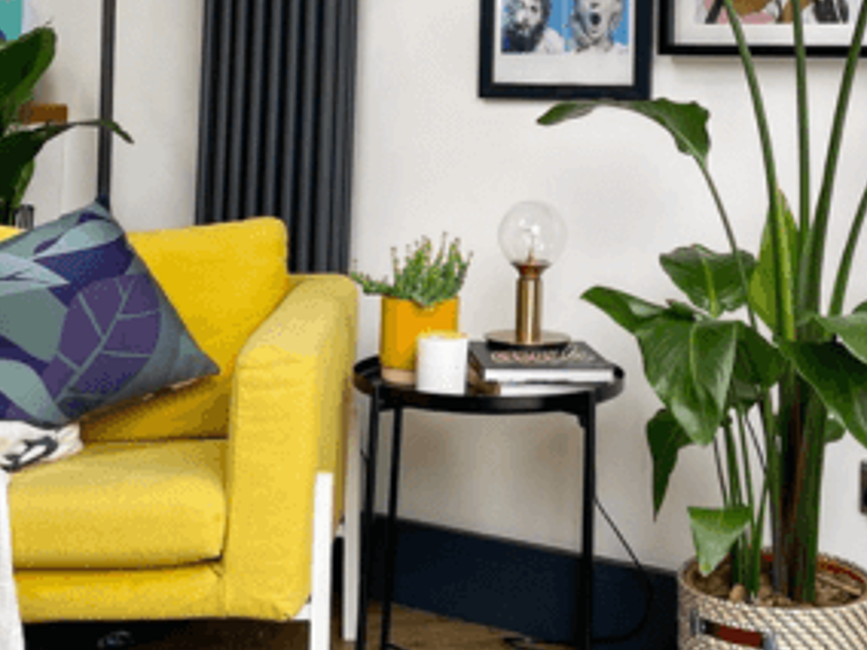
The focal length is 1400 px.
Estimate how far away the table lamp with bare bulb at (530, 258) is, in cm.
245.7
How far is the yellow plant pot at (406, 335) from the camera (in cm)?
244.9
